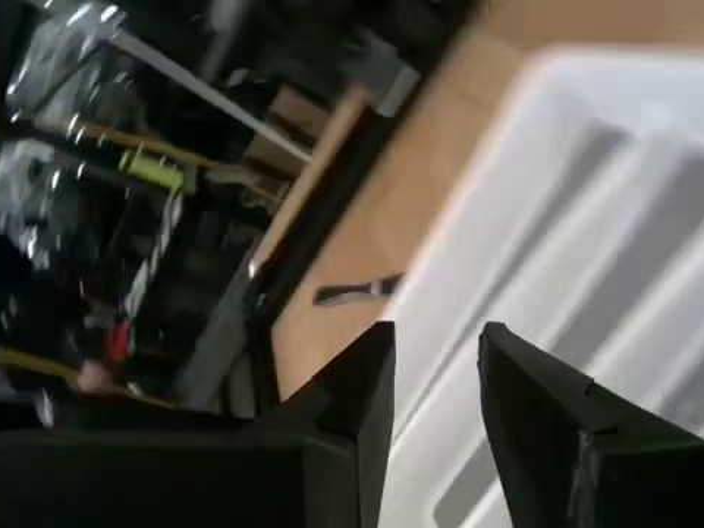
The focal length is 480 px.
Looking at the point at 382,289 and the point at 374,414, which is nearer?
the point at 374,414

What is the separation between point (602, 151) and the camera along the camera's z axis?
0.815 ft

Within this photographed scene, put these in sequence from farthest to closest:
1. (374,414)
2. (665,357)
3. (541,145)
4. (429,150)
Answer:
(429,150) > (541,145) > (665,357) > (374,414)

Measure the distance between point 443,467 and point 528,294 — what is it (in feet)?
0.352

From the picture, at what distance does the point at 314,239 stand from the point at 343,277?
0.257 ft

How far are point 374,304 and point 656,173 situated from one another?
238 millimetres

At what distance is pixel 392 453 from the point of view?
0.246m

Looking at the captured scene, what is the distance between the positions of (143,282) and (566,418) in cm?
213.4

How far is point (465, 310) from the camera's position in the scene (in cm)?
29.1

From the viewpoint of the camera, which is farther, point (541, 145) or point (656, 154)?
point (541, 145)

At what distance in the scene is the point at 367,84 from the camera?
519 mm

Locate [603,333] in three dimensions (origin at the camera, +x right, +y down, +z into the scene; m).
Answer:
(0.118, 0.033, 0.213)

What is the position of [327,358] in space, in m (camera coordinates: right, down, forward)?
(-0.021, 0.086, 0.437)

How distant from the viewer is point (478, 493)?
0.241 meters

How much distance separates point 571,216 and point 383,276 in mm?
203

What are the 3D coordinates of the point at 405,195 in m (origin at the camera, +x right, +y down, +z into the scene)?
(0.048, -0.061, 0.420)

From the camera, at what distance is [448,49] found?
1.462ft

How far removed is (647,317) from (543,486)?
0.130 m

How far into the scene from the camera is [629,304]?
0.207 m

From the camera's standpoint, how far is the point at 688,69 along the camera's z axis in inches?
6.86

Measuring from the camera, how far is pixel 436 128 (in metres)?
0.415

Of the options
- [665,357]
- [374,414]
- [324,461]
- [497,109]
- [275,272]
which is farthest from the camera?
[275,272]

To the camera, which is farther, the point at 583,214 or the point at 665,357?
the point at 583,214
